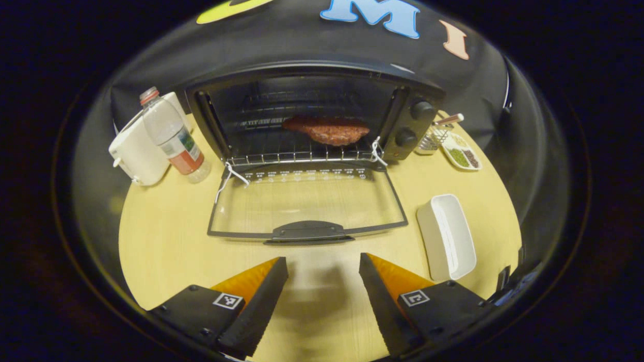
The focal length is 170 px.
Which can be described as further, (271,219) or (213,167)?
(213,167)

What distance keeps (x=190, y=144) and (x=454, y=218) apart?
0.48 metres

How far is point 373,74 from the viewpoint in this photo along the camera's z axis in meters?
0.15

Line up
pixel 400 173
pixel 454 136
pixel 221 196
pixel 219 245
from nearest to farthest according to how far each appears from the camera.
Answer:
pixel 219 245
pixel 221 196
pixel 400 173
pixel 454 136

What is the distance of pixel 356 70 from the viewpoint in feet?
0.48

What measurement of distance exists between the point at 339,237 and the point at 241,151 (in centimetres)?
21.7

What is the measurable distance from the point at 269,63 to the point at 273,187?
214 mm

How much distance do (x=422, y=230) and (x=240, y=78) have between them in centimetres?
35.1

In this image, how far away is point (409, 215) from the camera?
9.78 inches

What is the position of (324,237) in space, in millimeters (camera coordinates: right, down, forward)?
(3, 77, 188)

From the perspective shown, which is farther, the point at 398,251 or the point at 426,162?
the point at 426,162

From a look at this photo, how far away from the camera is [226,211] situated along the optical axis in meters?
0.23

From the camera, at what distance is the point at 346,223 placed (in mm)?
236

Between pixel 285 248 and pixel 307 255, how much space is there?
33 mm

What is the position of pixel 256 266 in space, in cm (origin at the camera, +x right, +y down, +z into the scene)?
(-5.5, 8.1, 11.3)

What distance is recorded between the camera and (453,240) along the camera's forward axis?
0.692ft

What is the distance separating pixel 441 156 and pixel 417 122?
0.21m

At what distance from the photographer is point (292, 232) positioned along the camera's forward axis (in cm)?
19.1

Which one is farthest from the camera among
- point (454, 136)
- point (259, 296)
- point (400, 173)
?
point (454, 136)

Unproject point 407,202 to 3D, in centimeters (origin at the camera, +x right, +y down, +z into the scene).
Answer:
(15.2, 4.3, 26.2)

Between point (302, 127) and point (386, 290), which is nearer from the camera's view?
point (386, 290)

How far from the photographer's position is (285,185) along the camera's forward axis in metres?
0.27

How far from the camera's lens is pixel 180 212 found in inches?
8.83
